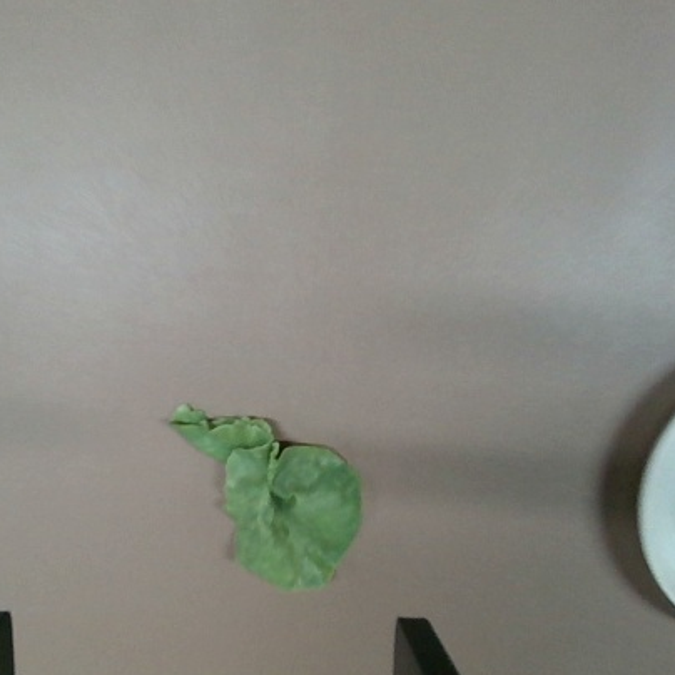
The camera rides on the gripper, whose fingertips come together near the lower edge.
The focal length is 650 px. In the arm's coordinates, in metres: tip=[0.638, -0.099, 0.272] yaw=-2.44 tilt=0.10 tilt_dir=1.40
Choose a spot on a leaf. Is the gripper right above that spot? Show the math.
Leaf: at (278, 500)
Going straight down, the gripper lands at: (261, 440)
Error right in the picture ~ 0.010 m
Error up in the picture ~ -0.041 m
Picture right, in the arm's axes = (cos(yaw), sin(yaw)) = (cos(-2.44), sin(-2.44)) = (-0.764, -0.645)
Picture up, in the arm's axes = (-sin(yaw), cos(yaw)) = (0.645, -0.764)
Move = error right * picture right + error up * picture up = 0.010 * (-0.764, -0.645) + (-0.041) * (0.645, -0.764) = (-0.034, 0.025) m
Goal = tip + move = (0.638, -0.099) + (-0.034, 0.025) = (0.604, -0.074) m
Length of the move = sqrt((-0.034)**2 + 0.025**2) = 0.042 m
Lined up (within 0.02 m)? 0.042 >= 0.02, so no
